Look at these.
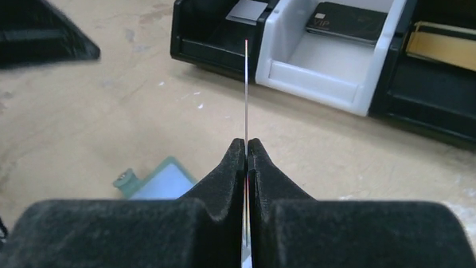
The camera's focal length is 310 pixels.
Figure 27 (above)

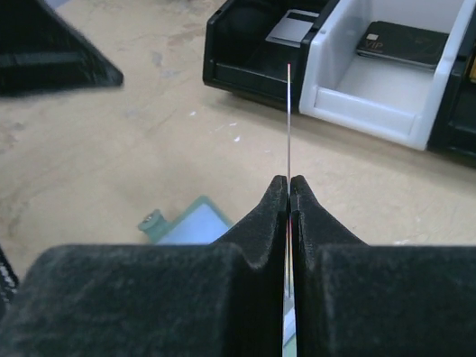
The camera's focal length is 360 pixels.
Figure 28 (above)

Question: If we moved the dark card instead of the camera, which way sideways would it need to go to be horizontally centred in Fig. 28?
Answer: Left.

